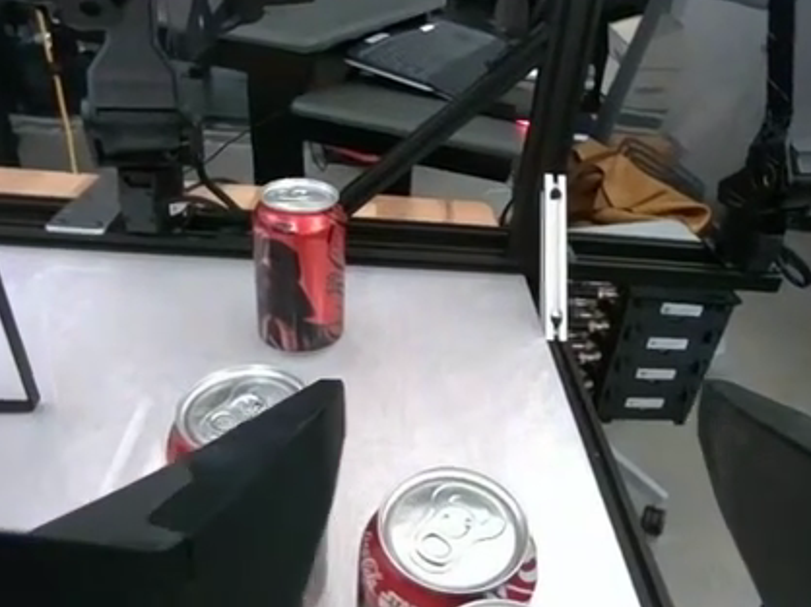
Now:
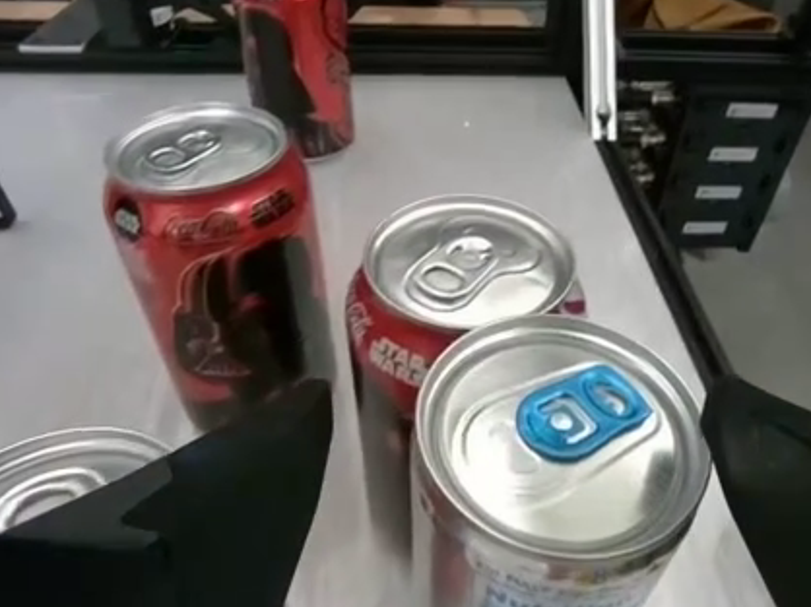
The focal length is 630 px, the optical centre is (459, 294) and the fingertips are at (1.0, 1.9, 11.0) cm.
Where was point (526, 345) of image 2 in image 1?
out of view
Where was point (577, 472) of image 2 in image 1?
out of view
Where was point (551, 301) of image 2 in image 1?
[512, 567]
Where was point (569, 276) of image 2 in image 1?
[525, 539]
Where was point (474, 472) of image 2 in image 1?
out of view
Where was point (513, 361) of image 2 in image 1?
out of view
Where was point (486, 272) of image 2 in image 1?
[466, 539]
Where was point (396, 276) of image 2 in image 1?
[401, 539]
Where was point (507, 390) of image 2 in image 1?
out of view
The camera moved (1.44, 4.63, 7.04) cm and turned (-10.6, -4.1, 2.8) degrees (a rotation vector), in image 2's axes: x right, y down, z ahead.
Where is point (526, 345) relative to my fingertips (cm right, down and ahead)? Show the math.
In image 1: out of view, so can't triangulate
Estimated depth ~ 11.6 cm
Right of the camera = (x - centre x) * depth / focal length = (526 - 459) * 11.6 / 630 = 1.2 cm
Down from the camera = (y - centre y) * depth / focal length = (345 - 294) * 11.6 / 630 = 0.9 cm
From the fingertips = (right, down, depth) - fingertips = (1.2, 0.9, 11.6) - (1.0, 1.9, 11.0) = (0.2, -1.0, 0.6) cm
If I closed now, would that point be between the fingertips? maybe
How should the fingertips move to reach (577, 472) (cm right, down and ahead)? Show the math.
In image 1: out of view, so can't triangulate
Estimated depth ~ 9.8 cm
Right of the camera = (x - centre x) * depth / focal length = (577 - 459) * 9.8 / 630 = 1.8 cm
Down from the camera = (y - centre y) * depth / focal length = (472 - 294) * 9.8 / 630 = 2.8 cm
From the fingertips = (right, down, depth) - fingertips = (1.8, 2.8, 9.8) - (1.0, 1.9, 11.0) = (0.8, 0.9, -1.2) cm
If I closed now, would that point be between the fingertips? yes
